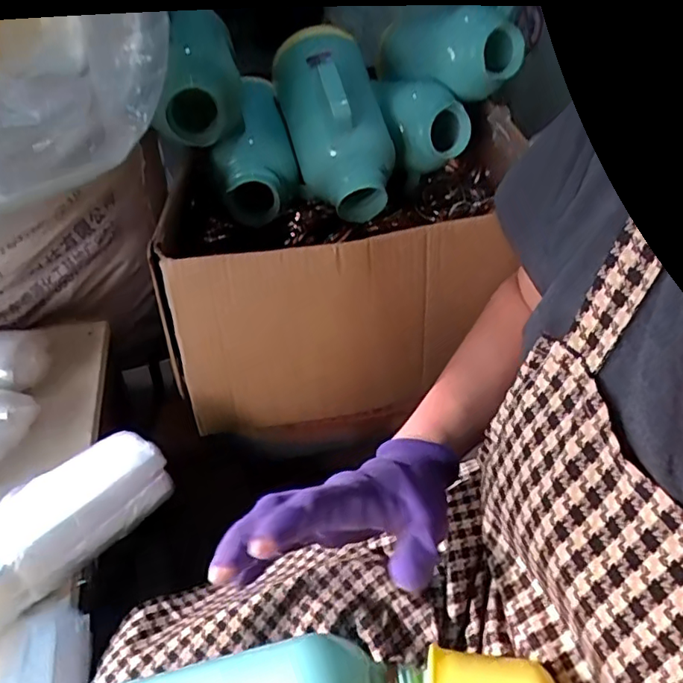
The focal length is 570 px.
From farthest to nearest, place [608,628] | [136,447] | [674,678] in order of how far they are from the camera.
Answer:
[136,447], [608,628], [674,678]

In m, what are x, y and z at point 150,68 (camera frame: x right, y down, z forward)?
(-0.172, -0.245, 0.515)

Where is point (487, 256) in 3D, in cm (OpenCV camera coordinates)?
(15.5, -9.0, 60.9)

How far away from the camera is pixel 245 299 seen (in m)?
0.54

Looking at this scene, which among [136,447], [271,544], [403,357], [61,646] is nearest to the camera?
[271,544]

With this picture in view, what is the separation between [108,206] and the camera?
746mm

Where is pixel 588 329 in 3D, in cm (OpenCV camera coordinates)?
(12.0, -0.6, 27.8)

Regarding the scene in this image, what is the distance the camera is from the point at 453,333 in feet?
2.12

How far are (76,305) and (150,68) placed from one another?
389 mm

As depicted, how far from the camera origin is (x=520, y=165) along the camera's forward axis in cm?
40.9

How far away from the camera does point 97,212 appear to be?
0.74 metres

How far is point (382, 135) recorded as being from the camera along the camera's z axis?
0.78m

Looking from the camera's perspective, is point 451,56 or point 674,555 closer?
point 674,555

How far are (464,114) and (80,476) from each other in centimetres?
67.0

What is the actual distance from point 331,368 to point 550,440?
336 millimetres

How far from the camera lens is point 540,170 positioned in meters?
0.37

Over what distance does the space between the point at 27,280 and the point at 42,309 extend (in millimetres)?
62

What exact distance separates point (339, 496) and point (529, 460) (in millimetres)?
110

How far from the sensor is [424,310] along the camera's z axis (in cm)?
61.8

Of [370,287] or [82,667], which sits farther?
[370,287]

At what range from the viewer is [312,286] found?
0.56m

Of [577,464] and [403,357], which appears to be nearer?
[577,464]
